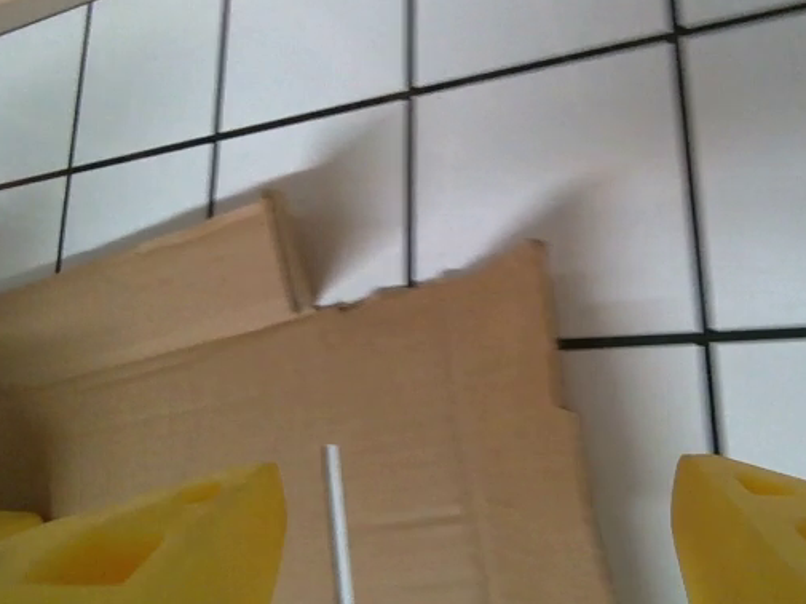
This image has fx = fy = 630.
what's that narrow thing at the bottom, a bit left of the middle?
a thin, pale grey or white stick-like strip
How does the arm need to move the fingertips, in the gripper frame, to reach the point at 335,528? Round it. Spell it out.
Left by five centimetres, down by eleven centimetres, forward by nine centimetres
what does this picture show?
a gripper with yellow fingers is held over a piece of brown cardboard lying on a white tiled floor.
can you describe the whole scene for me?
the view looks down on white tiles with dark grout lines, with brown cardboard that has a raised flap covering much of the left and lower part. a thin pale strip shows against the cardboard. yellow gripper fingers poke in at the two bottom corners.
